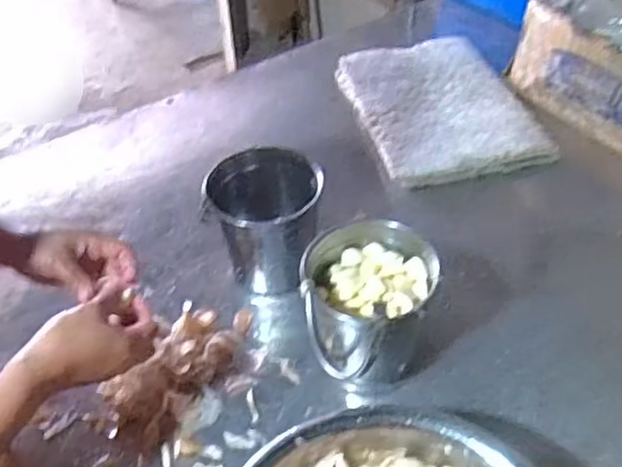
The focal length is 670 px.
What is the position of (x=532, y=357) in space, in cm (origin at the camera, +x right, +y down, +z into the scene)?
(24.1, 13.4, 72.9)

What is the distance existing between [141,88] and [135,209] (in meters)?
1.730

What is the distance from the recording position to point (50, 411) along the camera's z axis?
0.719 meters

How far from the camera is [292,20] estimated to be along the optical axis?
2.218m

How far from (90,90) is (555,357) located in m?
2.306

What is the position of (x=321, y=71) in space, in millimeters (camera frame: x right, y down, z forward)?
(18, -285, 1179)

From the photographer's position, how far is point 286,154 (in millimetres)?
784

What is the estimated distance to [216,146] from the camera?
1.020 metres

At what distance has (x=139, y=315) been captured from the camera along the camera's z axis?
623mm

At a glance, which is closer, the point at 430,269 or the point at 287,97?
the point at 430,269

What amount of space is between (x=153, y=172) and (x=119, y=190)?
58mm

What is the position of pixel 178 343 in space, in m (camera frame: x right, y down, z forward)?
(-0.149, 0.123, 0.751)

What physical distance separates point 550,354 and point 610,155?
380 millimetres

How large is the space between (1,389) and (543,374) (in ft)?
1.735

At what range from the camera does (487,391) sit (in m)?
0.707

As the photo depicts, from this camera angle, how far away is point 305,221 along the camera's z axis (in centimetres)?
78.5

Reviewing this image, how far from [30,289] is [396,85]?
626 mm

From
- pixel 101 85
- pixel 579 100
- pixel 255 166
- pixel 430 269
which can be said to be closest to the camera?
pixel 430 269

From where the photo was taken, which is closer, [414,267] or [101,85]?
[414,267]

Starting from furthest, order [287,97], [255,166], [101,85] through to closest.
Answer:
[101,85] → [287,97] → [255,166]

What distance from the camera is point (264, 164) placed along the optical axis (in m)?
0.783

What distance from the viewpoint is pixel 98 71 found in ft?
8.864

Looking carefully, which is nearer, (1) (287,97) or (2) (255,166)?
(2) (255,166)
